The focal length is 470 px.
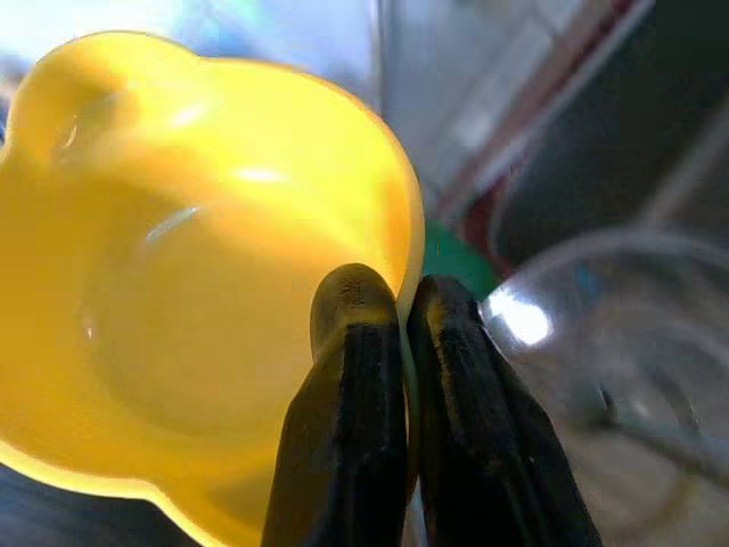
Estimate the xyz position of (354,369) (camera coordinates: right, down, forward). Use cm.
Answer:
(-0.2, 1.3, 6.6)

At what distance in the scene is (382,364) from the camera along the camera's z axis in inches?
2.66

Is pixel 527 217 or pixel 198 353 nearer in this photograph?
pixel 198 353

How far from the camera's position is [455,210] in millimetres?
414

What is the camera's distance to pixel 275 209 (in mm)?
162

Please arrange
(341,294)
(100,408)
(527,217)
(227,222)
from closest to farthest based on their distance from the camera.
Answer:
(341,294), (100,408), (227,222), (527,217)

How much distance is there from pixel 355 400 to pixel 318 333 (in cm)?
2.5

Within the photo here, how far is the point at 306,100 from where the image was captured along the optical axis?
13.6cm

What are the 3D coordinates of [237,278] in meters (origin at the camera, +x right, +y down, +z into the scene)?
(-0.044, 0.001, 0.158)

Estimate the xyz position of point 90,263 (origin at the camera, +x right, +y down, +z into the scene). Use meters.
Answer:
(-0.092, -0.004, 0.153)

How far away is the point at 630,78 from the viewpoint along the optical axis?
0.39 metres

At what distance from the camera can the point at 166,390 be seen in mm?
142

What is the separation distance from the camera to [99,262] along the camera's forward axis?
155 mm

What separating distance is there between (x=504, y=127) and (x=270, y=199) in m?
0.34

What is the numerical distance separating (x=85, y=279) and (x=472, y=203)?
31.8cm

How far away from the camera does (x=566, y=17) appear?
451 millimetres

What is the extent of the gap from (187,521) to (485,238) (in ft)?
1.06

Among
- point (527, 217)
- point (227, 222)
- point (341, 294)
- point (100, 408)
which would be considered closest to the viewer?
point (341, 294)

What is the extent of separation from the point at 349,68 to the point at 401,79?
0.05m

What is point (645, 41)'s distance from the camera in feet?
1.25

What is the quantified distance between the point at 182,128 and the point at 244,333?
7.2 cm

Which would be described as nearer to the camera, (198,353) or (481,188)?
(198,353)

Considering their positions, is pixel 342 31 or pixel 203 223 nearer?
pixel 203 223
